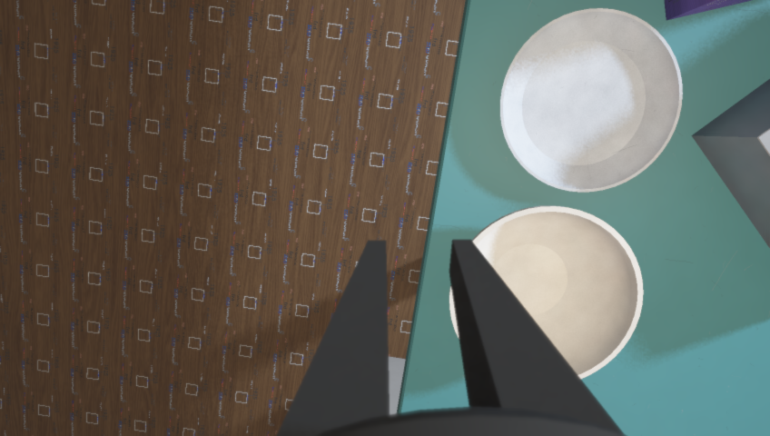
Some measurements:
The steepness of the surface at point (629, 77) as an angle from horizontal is 0 deg.
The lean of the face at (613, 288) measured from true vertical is 37 deg.
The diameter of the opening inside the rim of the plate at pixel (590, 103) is 133 millimeters.
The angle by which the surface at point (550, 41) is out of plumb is 55 deg.
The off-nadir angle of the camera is 11 deg.
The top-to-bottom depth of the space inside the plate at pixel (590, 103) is 14 millimeters.
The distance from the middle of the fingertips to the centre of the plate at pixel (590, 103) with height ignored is 148 millimeters.
